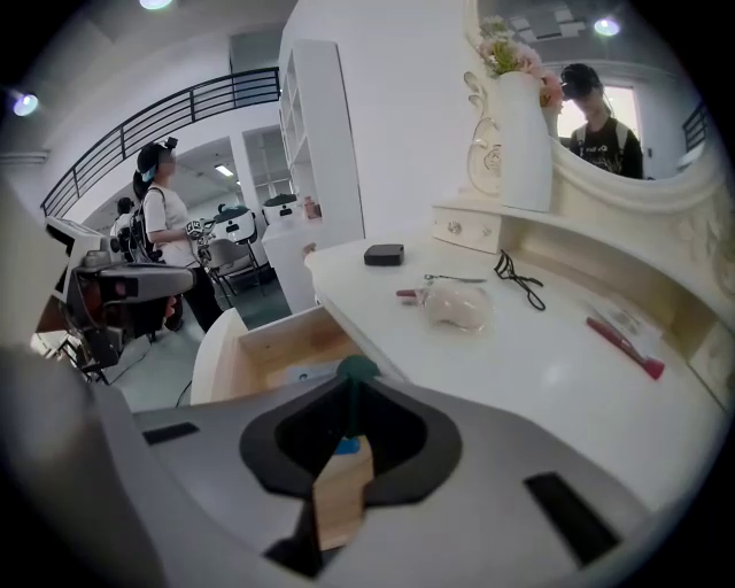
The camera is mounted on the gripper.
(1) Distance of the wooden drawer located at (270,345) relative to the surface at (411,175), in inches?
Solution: 26.1 in
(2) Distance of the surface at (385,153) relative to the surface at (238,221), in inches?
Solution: 79.7 in
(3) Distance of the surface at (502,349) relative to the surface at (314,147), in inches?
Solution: 41.6 in
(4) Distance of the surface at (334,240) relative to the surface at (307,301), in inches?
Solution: 16.7 in
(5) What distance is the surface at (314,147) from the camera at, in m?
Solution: 0.715 m
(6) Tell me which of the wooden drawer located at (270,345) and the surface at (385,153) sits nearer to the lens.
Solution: the wooden drawer located at (270,345)
